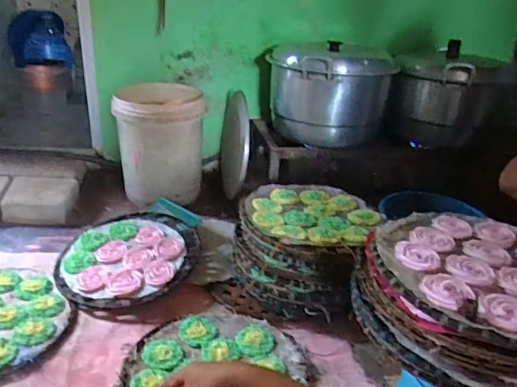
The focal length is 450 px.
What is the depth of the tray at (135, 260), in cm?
120.4
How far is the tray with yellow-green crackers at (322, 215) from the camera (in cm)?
118.1
